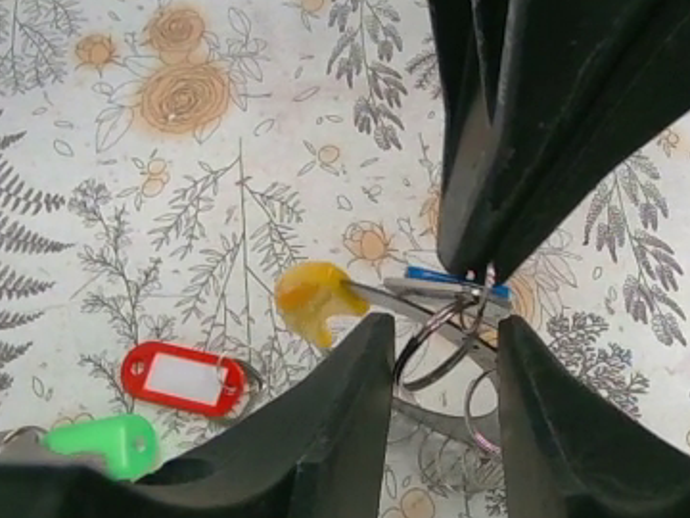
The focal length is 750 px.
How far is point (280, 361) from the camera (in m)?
0.282
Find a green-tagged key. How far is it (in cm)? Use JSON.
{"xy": [123, 440], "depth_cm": 26.0}
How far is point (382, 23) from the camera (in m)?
0.355
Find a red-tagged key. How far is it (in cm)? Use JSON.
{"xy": [161, 373], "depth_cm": 27.7}
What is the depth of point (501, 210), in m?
0.119
